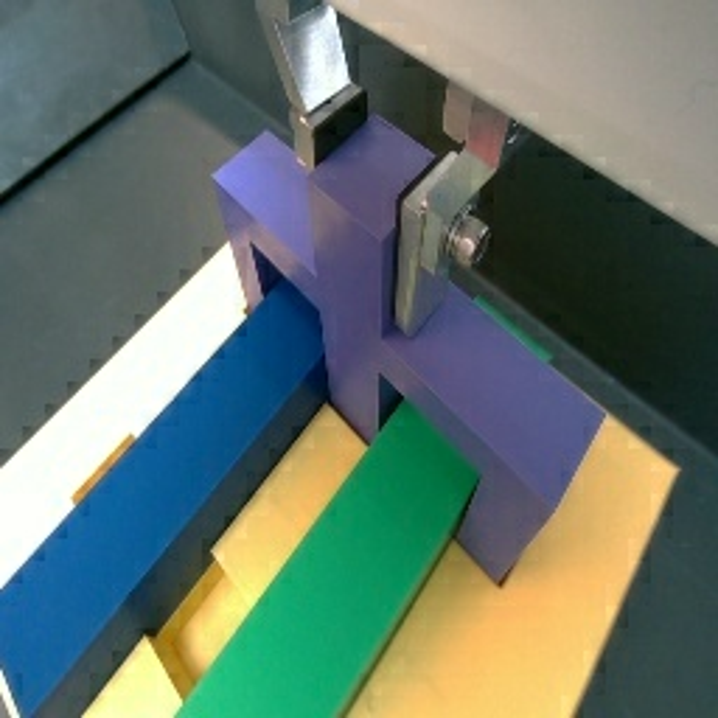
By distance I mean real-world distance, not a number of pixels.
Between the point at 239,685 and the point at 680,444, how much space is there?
0.812ft

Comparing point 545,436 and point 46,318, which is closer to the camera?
point 545,436

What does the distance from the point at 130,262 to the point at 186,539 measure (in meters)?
0.22

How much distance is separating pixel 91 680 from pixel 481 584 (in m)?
0.15

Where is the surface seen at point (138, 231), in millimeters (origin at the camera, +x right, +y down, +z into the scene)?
(-164, -74, 336)

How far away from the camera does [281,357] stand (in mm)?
187

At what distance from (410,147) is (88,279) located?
281mm

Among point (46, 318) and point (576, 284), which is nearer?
point (576, 284)

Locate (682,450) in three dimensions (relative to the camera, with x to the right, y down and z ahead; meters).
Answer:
(0.185, 0.039, 0.242)

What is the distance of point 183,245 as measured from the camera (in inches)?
12.89

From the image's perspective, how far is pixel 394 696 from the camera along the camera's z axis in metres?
0.16

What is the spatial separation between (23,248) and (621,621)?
0.44 m

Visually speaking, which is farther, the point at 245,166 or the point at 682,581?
the point at 682,581

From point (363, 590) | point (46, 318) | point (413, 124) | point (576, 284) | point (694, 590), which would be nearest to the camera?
point (363, 590)

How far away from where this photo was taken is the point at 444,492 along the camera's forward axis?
160 millimetres

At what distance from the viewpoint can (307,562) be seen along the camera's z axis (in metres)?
0.15

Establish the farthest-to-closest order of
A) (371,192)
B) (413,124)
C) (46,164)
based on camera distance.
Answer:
(46,164), (413,124), (371,192)

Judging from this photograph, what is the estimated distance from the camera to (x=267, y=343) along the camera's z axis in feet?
0.62

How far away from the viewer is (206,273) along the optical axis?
0.24 metres

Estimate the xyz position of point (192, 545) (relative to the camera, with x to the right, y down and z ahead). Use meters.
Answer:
(-0.062, 0.055, 0.170)

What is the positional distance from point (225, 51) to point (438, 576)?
369mm

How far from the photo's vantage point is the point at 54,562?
0.16 meters

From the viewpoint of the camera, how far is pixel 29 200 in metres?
0.36
